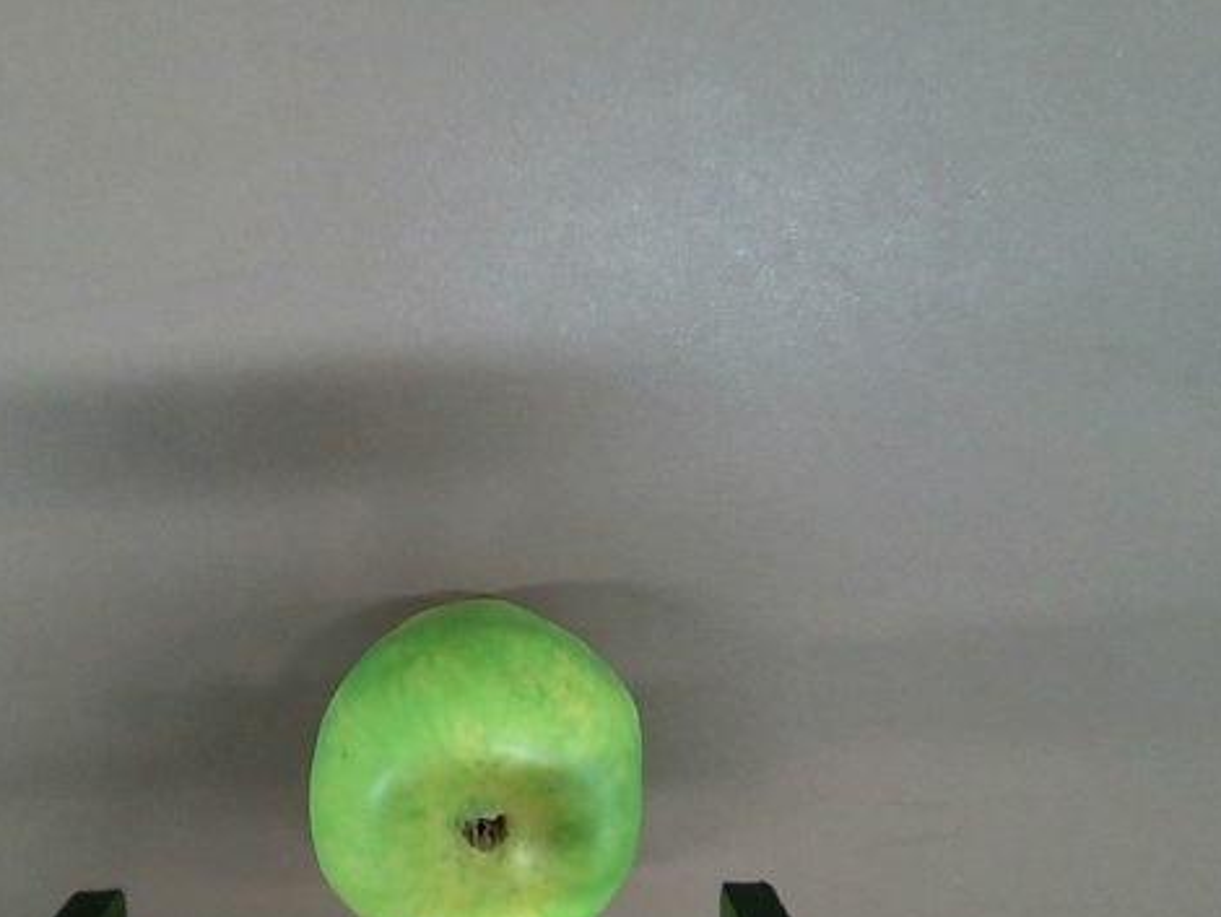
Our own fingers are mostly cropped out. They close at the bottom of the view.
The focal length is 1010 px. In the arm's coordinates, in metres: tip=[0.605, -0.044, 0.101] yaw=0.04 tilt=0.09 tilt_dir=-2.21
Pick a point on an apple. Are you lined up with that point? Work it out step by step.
Apple: at (479, 778)
Spot straight below the gripper: (450, 785)
Offset right in the image ≈ 0.006 m
Offset up in the image ≈ 0.002 m
Image right, in the arm's axes = (cos(yaw), sin(yaw)) = (cos(0.04), sin(0.04)) = (0.999, 0.040)
Image up, in the arm's axes = (-sin(yaw), cos(yaw)) = (-0.040, 0.999)
Move = offset right × image right + offset up × image up = 0.006 × (0.999, 0.040) + 0.002 × (-0.040, 0.999) = (0.006, 0.002) m
Target = tip + move = (0.605, -0.044) + (0.006, 0.002) = (0.611, -0.042) m
Length of the move = √(0.006² + 0.002²) = 0.006 m
Lined up (within 0.02 m)? 0.006 < 0.02, so yes
